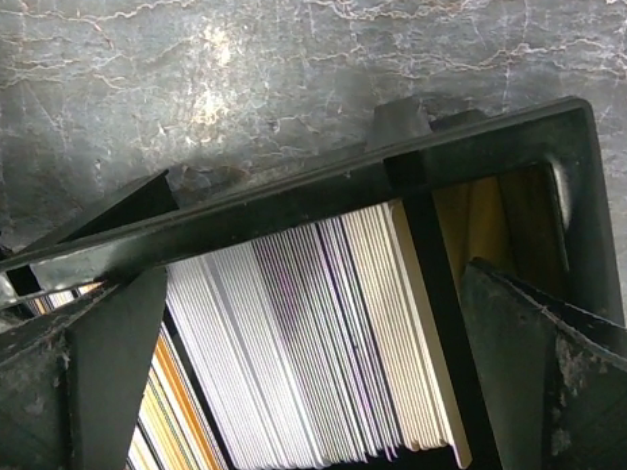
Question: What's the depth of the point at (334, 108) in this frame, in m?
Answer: Approximately 0.18 m

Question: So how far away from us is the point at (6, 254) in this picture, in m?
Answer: Approximately 0.18 m

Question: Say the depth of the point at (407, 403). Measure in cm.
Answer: Approximately 15 cm

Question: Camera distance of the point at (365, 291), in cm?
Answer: Approximately 14 cm

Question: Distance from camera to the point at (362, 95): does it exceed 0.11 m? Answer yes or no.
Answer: Yes

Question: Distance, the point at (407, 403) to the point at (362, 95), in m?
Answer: Approximately 0.10 m

